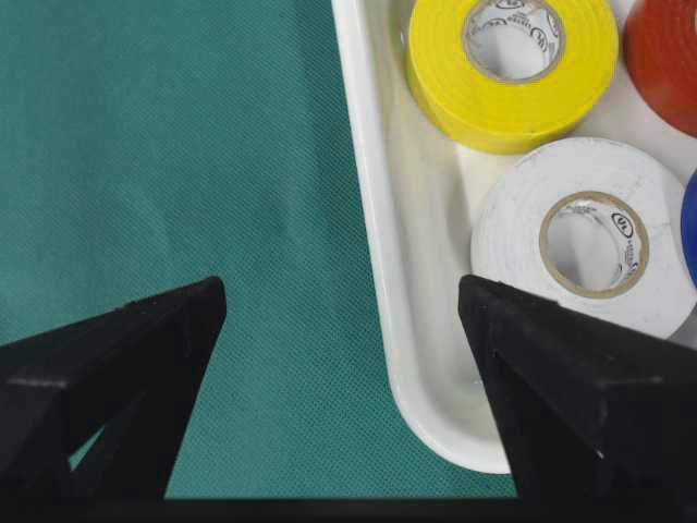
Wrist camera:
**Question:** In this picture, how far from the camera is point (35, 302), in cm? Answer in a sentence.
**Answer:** In this image, the depth of point (35, 302) is roughly 25.2 centimeters.

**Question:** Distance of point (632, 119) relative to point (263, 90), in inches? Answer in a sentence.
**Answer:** The estimated distance from point (632, 119) to point (263, 90) is 5.5 inches.

